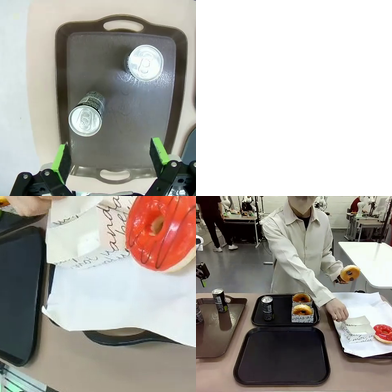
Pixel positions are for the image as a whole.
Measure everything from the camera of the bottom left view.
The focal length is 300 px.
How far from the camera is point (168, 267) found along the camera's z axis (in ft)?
0.94

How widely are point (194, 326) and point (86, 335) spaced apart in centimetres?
15.5

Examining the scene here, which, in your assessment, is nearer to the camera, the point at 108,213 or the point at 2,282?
the point at 108,213

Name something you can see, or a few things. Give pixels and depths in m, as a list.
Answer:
- red donut (165, 226): 0.281 m

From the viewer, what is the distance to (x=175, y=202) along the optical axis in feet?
0.89

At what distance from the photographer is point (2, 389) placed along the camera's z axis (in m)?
0.94

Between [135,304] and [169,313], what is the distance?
51 millimetres

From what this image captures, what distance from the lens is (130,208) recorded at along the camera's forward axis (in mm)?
317

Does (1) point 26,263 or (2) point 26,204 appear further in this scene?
(1) point 26,263

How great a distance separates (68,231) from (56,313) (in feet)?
0.39

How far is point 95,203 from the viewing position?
0.34m

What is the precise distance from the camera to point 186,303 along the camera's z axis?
286mm

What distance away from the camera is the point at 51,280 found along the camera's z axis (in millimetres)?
486

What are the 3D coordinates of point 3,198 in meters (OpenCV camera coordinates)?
(-0.175, -0.181, 0.529)

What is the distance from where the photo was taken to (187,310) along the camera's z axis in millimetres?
281

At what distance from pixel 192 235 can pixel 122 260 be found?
0.390 ft

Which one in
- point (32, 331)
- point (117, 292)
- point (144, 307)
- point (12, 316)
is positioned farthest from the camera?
point (12, 316)

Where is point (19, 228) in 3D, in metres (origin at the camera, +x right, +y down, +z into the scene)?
(-0.167, -0.144, 0.622)
